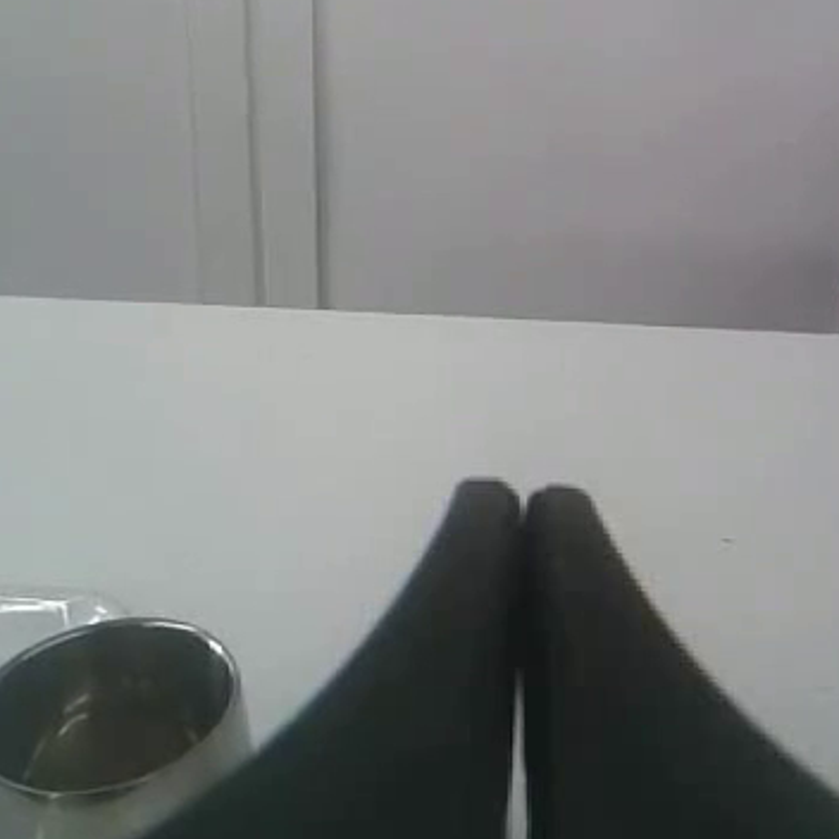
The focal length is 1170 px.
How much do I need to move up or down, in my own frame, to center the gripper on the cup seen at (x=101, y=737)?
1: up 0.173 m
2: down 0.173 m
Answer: 2
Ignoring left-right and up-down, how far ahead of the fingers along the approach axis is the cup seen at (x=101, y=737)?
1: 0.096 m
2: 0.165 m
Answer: 2
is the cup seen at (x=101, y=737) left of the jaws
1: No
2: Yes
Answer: 2
